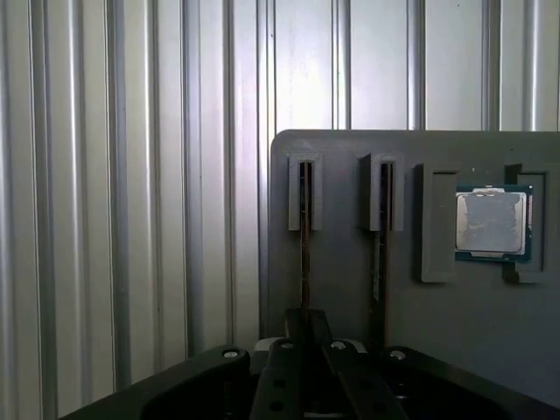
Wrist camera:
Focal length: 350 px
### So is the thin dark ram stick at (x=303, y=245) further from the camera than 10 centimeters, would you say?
yes

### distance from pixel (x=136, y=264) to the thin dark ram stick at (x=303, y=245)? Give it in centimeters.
8.9 centimeters

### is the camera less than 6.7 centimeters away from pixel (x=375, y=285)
no

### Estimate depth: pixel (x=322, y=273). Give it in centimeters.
17.5 centimeters

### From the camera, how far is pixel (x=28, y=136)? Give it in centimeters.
18.1 centimeters

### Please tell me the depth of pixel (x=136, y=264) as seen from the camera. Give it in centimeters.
18.2 centimeters

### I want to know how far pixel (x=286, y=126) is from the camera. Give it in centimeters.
17.9 centimeters

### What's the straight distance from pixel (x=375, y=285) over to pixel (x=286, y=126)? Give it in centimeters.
9.2 centimeters

